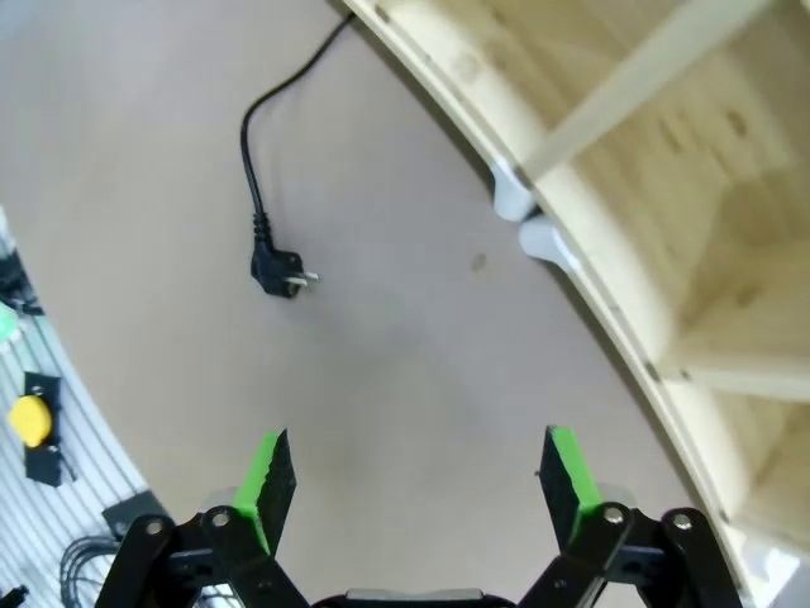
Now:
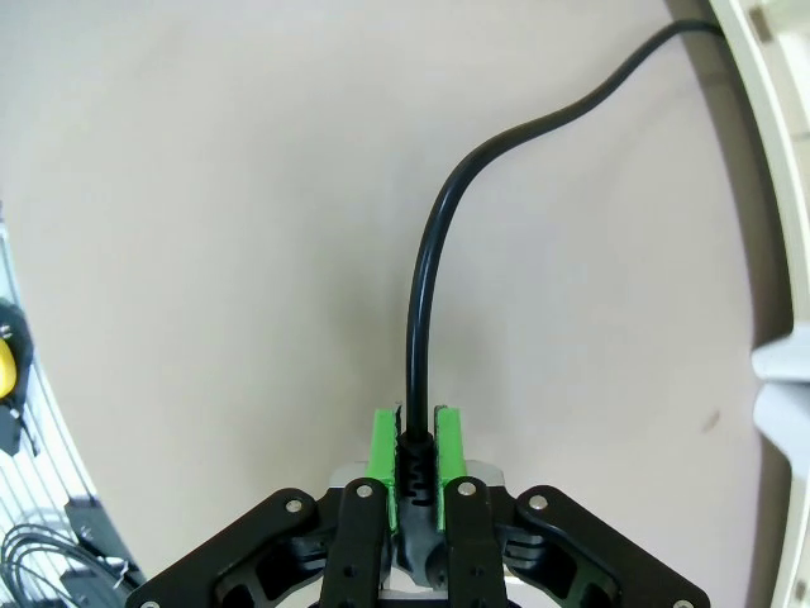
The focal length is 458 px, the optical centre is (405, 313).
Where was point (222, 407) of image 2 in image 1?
[162, 340]
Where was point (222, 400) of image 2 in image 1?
[161, 336]
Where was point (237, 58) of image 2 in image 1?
[128, 165]
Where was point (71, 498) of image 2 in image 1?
[106, 507]
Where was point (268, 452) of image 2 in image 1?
[191, 358]
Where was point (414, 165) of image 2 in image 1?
[222, 183]
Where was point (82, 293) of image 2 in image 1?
[80, 307]
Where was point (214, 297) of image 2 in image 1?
[146, 282]
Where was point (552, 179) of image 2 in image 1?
[295, 160]
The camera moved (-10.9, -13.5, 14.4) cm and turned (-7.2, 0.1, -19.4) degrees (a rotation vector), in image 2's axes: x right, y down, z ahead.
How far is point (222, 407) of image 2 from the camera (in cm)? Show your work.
Same point in image 1: (162, 340)
Lens distortion: too large to triangulate
Depth by eye ≈ 20.3 cm
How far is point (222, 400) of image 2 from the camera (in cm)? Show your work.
Same point in image 1: (161, 336)
Lens distortion: too large to triangulate
Depth by eye ≈ 20.3 cm
